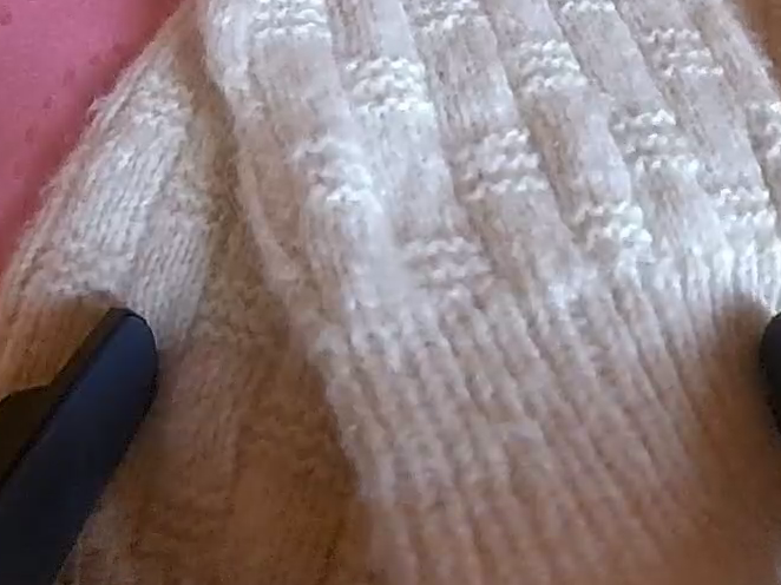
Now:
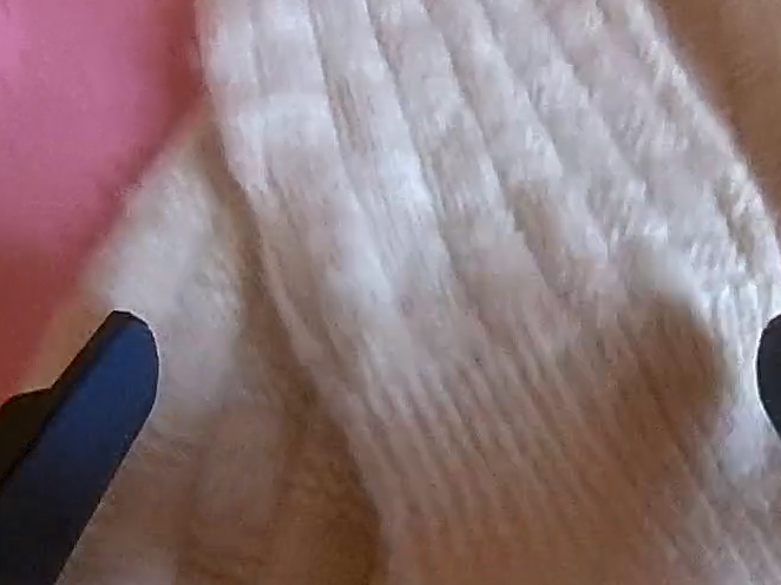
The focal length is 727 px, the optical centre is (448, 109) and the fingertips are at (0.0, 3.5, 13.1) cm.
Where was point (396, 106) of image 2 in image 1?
[401, 9]
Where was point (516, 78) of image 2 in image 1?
out of view
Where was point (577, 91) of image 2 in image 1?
[602, 2]
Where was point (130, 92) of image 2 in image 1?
out of view
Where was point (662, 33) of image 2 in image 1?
out of view
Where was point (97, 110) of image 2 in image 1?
[75, 7]
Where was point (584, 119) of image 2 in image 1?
[609, 32]
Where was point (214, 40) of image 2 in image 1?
out of view
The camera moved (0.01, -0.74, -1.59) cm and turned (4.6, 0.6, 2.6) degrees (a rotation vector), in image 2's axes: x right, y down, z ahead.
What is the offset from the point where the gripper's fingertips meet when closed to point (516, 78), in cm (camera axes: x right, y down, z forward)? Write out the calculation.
Match in image 1: out of view, so can't triangulate
Estimated depth ≈ 14.7 cm
Right of the camera = (x − centre x) × depth / focal length = (516 − 448) × 14.7 / 727 = 1.4 cm
Down from the camera = (y − centre y) × depth / focal length = (78 − 109) × 14.7 / 727 = -0.6 cm
Offset = (right, down, depth) − fingertips = (1.4, -0.6, 14.7) − (0.0, 3.5, 13.1) = (1.4, -4.1, 1.6) cm
If I closed now, would that point be between the fingertips? no
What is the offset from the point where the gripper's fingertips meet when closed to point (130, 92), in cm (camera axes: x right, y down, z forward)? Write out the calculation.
Match in image 1: out of view, so can't triangulate
Estimated depth ≈ 17.0 cm
Right of the camera ≈ -8.0 cm
Down from the camera ≈ -0.4 cm
Offset = (right, down, depth) − fingertips = (-8.0, -0.4, 17.0) − (0.0, 3.5, 13.1) = (-8.0, -3.9, 3.9) cm
If I closed now, would that point be between the fingertips? no
